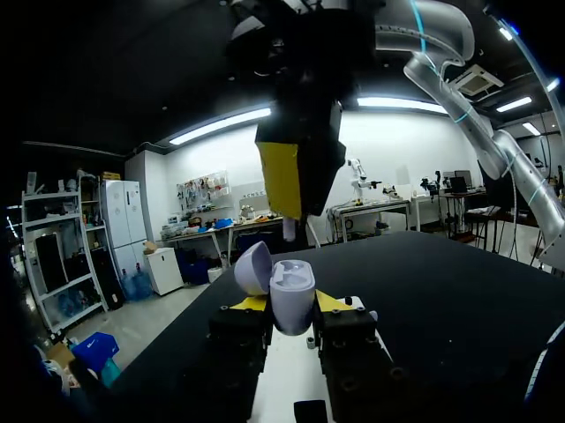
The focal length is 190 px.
Pixel (326,228) — depth?
Answer:
I'd estimate 3.07 meters.
What's the depth of pixel (219,157) in this frame?
Answer:
3.07 meters or so.
Identify whichever of pixel (386,248) and pixel (254,163) lies farther from the camera.
Answer:
Pixel (254,163), it's more distant.
